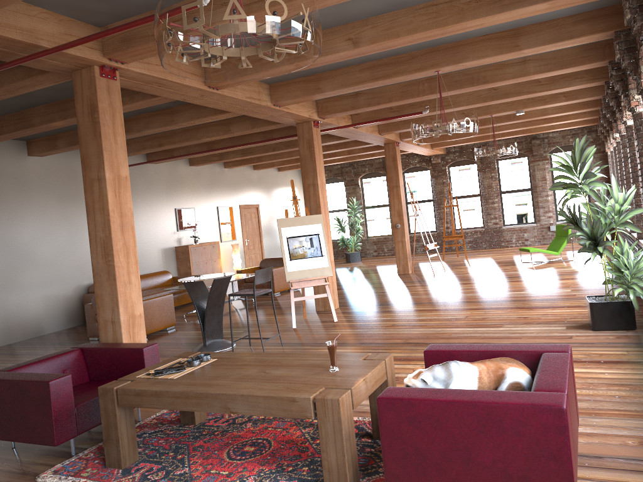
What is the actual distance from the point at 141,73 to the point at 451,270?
30.2 ft

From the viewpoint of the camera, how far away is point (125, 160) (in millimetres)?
5201

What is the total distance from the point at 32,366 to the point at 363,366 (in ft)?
9.01

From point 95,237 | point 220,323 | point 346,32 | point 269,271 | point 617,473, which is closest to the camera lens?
point 617,473

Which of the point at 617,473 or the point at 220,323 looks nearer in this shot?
the point at 617,473

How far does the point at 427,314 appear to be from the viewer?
25.7ft

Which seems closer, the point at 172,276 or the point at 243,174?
the point at 172,276

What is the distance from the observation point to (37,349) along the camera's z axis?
8281 mm

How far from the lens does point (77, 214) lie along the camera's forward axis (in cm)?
1053

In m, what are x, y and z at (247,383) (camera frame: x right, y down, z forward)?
(-0.45, 1.02, 3.37)

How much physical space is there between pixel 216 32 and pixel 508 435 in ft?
7.10

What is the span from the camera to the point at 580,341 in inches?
219

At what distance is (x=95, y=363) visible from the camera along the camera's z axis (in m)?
4.80

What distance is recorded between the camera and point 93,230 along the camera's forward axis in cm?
507

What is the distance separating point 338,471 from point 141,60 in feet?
13.7

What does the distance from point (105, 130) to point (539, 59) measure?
18.4ft

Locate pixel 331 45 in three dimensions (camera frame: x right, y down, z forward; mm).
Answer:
(104, -1703, 5577)

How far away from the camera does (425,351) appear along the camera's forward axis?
3.53 metres

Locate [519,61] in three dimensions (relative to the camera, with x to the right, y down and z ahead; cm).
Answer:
(270, -210, 758)

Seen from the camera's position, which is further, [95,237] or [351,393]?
[95,237]

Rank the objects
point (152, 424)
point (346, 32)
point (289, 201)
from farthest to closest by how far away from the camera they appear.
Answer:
1. point (289, 201)
2. point (346, 32)
3. point (152, 424)

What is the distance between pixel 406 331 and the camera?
6863mm

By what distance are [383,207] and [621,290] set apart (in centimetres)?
1265
